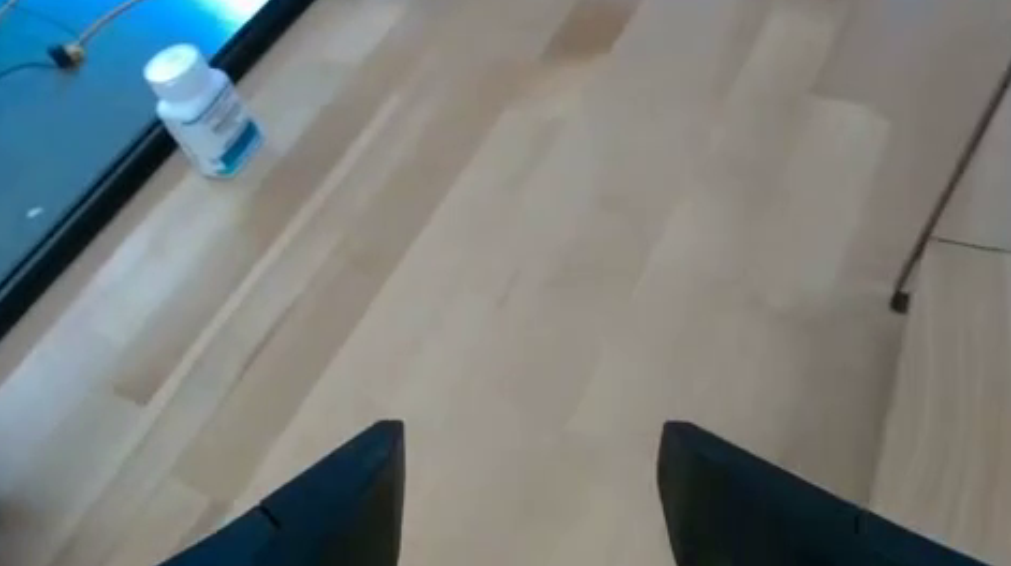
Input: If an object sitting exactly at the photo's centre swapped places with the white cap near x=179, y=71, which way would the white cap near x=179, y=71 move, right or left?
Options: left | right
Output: right
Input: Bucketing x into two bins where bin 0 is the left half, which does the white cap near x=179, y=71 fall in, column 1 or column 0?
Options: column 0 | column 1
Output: column 0
